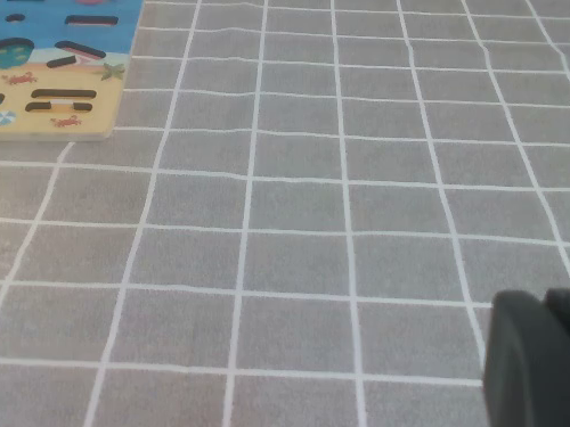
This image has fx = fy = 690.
Input: In terms of distance to the camera, which is greater: the spot at (180, 402) or the spot at (418, 126)?
Output: The spot at (418, 126) is the farther one.
Input: What's the depth to the spot at (515, 199)?
Output: 34.2 cm.
Input: Which is at a greater distance from the camera, the spot at (87, 215) or the spot at (487, 42)?
Output: The spot at (487, 42) lies farther out.
Input: Is the gap between the camera and the spot at (214, 230) smaller than 48 cm? (Y/N)
Output: Y
Input: How far does the spot at (504, 8) lie from the point of view of this shot?
Output: 50.2 cm, roughly.
